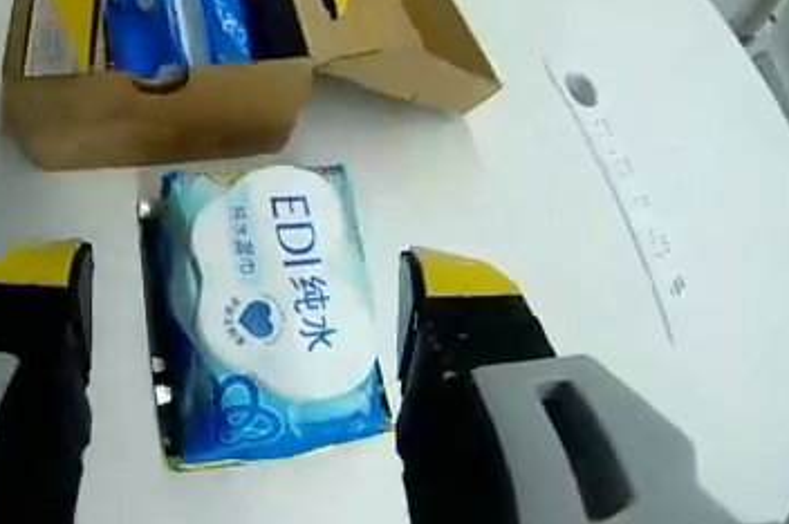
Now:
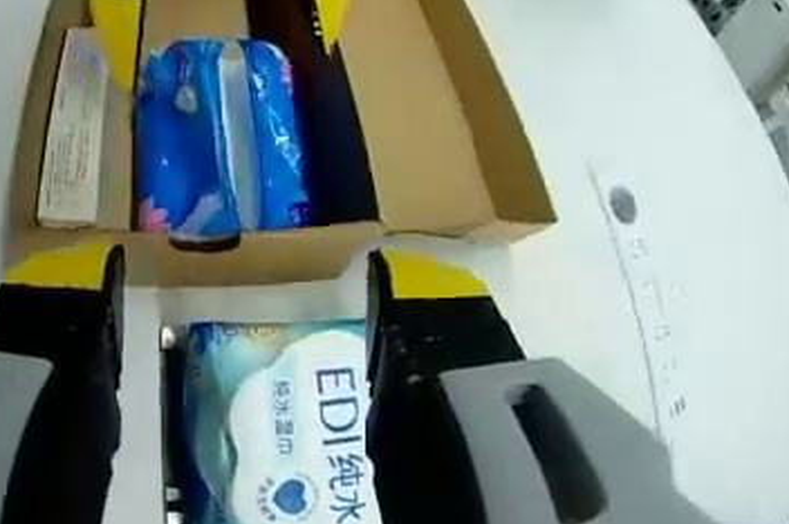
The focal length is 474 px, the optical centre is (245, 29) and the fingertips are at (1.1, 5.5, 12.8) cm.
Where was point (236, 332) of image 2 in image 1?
[198, 175]
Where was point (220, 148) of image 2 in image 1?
[174, 28]
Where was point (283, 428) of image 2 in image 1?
[243, 249]
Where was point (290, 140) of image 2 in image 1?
[236, 24]
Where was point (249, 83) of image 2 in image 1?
out of view
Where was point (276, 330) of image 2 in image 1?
[234, 168]
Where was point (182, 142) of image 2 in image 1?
[144, 31]
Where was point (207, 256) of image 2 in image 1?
[164, 98]
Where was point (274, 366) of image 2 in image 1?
[230, 193]
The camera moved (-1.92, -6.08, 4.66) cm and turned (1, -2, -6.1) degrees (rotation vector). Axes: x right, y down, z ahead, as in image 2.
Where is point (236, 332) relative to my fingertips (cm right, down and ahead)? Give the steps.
Match in image 1: (198, 175)
Lens distortion: too large to triangulate
Estimated depth ≈ 17.8 cm
Right of the camera ≈ -0.4 cm
Down from the camera ≈ 13.3 cm
From the fingertips = (right, down, depth) − fingertips = (-0.4, 13.3, 17.8) − (1.1, 5.5, 12.8) = (-1.5, 7.8, 5.0) cm
Between the fingers? no
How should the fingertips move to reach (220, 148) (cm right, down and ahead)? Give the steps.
Match in image 1: (174, 28)
Lens distortion: small
With the camera's turn undone = (174, 28) rotated by (-1, 2, 6.1) degrees = (191, 30)
Shift in y = 30 − 148 = -118 px
Pixels from centre = 30 − 29 = 1 px
Depth = (focal length × move down − pixels from centre × move ahead) / shift = (474 × (-6.08) − 1 × 4.66) / (-118) = (-2881.92 − 4.66) / (-118) = -2886.58 / (-118) = 24.5 cm
Right of the camera ≈ -1.3 cm
Down from the camera ≈ 6.3 cm
From the fingertips = (right, down, depth) − fingertips = (-1.3, 6.3, 24.5) − (1.1, 5.5, 12.8) = (-2.4, 0.8, 11.7) cm
Between the fingers? no
